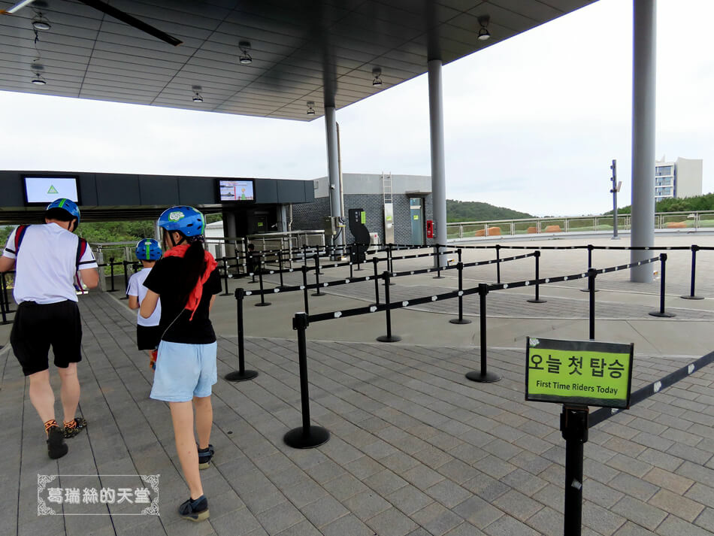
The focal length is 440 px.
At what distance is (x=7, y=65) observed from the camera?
1242 cm

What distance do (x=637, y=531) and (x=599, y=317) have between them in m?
5.36

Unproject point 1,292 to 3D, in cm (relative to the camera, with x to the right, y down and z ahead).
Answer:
(-736, 51, 902)

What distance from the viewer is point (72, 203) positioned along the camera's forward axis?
3.64 metres

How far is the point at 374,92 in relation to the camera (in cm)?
1758

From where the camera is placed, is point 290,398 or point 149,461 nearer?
point 149,461

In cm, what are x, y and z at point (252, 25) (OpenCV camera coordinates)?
(-262, -604, 1087)

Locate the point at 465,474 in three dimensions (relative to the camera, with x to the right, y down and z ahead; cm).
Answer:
(74, 140, 295)

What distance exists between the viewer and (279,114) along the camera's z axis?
67.5ft

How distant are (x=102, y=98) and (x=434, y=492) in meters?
18.3

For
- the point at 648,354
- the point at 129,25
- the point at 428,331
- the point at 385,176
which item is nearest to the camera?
the point at 648,354

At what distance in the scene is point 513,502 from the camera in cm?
263

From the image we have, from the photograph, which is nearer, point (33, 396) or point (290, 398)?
point (33, 396)

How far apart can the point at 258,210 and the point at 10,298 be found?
1124 cm

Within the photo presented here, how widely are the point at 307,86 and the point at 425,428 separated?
1527 centimetres

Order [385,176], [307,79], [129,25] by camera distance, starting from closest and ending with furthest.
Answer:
[129,25] → [307,79] → [385,176]

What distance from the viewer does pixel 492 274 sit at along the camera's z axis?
503 inches

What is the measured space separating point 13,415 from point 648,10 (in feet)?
43.1

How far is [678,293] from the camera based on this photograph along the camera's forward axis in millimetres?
8734

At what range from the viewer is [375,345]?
20.2ft

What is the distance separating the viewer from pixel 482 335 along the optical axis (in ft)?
14.9

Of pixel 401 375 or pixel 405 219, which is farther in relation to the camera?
pixel 405 219

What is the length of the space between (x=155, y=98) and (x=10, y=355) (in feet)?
42.5
